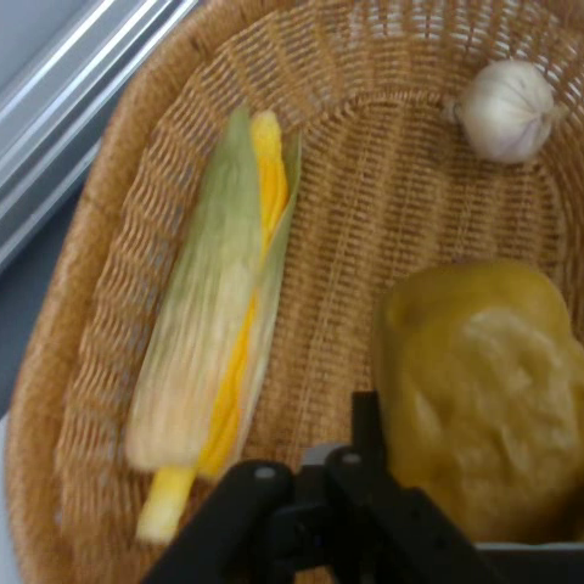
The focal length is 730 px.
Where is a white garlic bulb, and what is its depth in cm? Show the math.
Pixel: (509, 110)
Opposite edges: (480, 71), (536, 152)
Span in the image = √((536 - 480)² + (152 - 71)²) = 98 px
Real span ≈ 4.7 cm
Distance = focal length · real span / span in the image = 730 · 4.7 / 98 = 35.0 cm
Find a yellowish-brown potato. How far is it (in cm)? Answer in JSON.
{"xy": [487, 389], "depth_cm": 14.2}
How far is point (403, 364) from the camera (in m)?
0.15
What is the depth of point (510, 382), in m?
0.14
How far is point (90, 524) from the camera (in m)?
0.32
